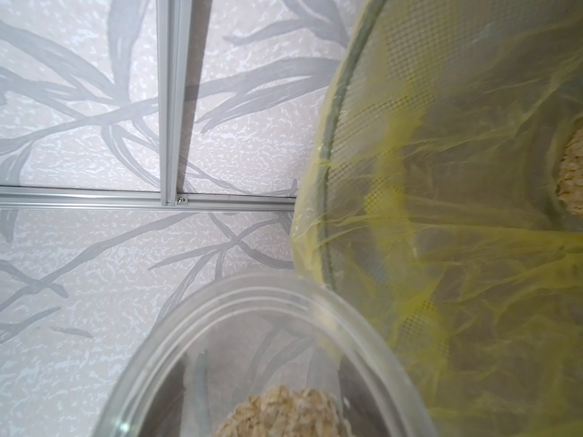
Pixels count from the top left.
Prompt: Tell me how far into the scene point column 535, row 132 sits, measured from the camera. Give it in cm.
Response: 23.5 centimeters or so.

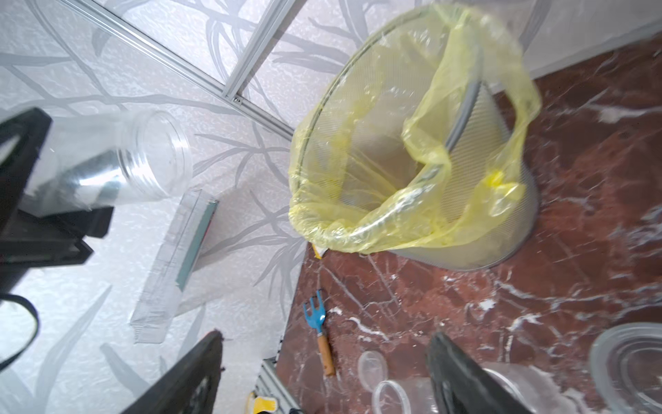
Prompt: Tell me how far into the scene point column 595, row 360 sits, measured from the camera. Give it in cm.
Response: 20.3 centimeters or so.

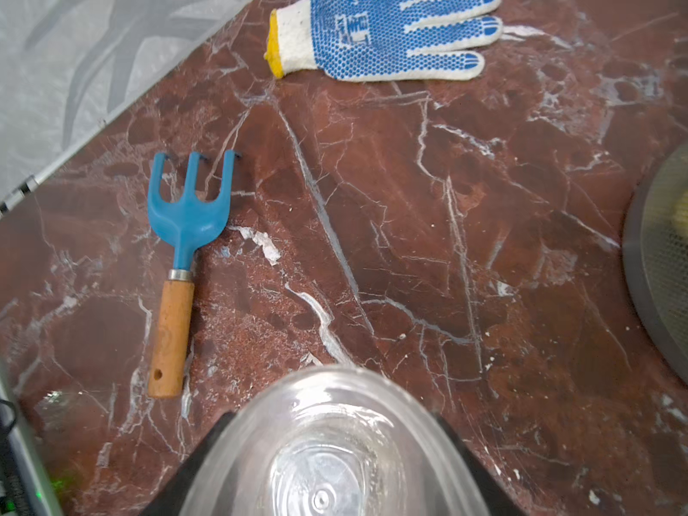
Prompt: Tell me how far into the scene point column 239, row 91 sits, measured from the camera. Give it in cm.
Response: 28.5 centimeters or so.

